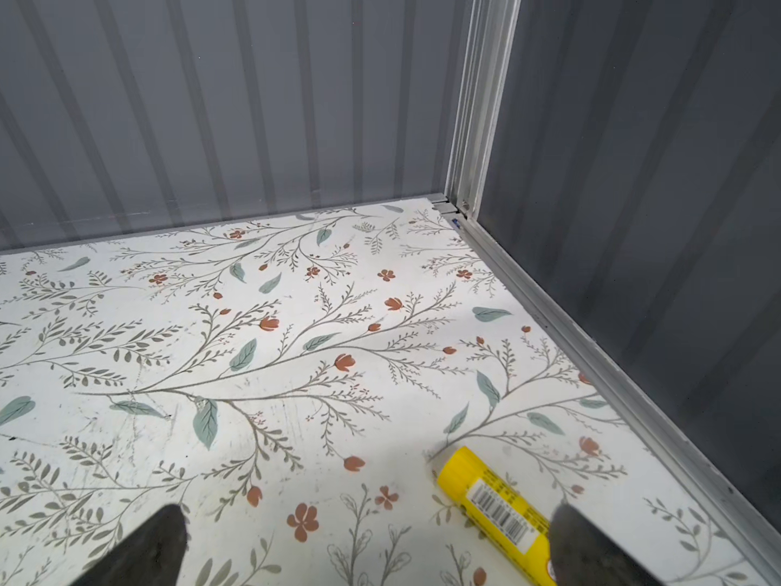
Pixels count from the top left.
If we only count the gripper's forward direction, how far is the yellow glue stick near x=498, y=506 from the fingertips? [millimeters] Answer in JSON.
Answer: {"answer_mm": 55}
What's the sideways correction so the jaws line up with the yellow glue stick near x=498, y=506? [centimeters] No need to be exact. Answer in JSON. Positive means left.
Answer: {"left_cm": -6}
